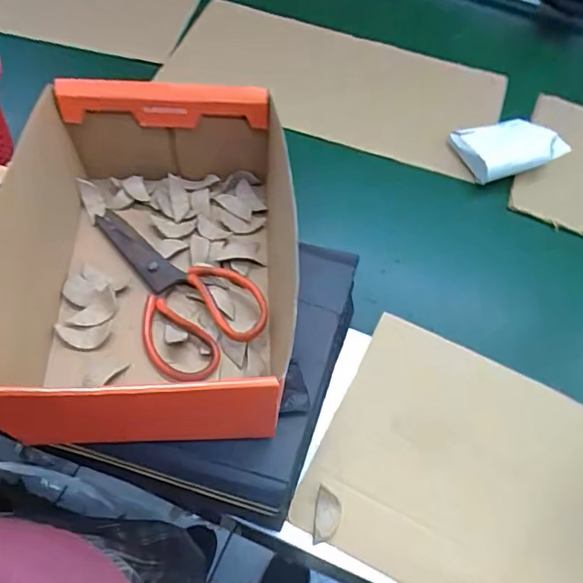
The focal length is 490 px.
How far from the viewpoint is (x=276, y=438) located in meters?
0.41

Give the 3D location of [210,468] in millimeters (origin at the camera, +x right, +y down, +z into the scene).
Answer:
(-66, 144, 396)

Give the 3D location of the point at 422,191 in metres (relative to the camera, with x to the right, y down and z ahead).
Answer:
(0.193, -0.146, 0.733)

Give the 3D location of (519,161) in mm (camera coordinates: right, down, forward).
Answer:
(324, -184, 704)

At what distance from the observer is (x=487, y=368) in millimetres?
542

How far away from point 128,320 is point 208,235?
0.390 ft

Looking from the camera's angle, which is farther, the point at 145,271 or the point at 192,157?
the point at 192,157

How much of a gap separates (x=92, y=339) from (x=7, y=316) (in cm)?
7.2

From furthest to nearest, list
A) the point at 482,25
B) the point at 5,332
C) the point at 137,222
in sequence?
1. the point at 482,25
2. the point at 137,222
3. the point at 5,332

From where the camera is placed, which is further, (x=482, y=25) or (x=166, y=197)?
(x=482, y=25)

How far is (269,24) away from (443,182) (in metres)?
0.45

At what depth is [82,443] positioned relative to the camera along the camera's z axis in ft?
1.27

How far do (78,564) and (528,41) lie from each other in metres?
1.09

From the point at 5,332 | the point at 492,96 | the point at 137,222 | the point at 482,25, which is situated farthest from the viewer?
the point at 482,25

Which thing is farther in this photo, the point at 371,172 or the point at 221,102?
the point at 371,172

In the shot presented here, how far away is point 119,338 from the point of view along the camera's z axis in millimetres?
439

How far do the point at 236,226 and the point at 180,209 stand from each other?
0.06 meters

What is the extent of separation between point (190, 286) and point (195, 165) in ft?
0.47

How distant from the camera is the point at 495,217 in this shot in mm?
707

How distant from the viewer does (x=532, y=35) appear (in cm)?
95.9

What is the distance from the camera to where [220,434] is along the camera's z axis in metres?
0.40

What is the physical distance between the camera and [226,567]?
1.08 m

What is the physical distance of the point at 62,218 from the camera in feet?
1.56
